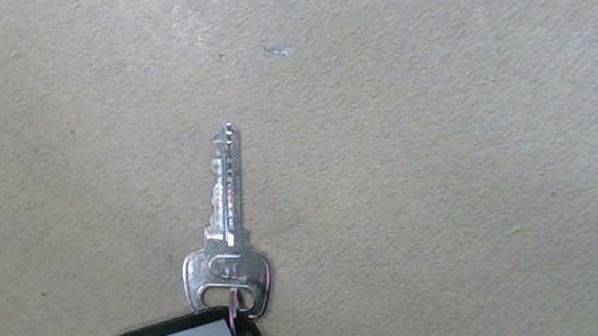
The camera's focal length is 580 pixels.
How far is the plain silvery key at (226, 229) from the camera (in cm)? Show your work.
True size ≈ 4.5 cm
Opposite edges: (226, 124), (226, 292)
Apparent size = 292 - 124 = 168 px
Distance from the camera = focal length · true size / apparent size = 580 · 4.5 / 168 = 15.5 cm
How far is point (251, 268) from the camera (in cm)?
15.8
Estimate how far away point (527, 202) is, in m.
0.145
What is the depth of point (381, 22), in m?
0.143
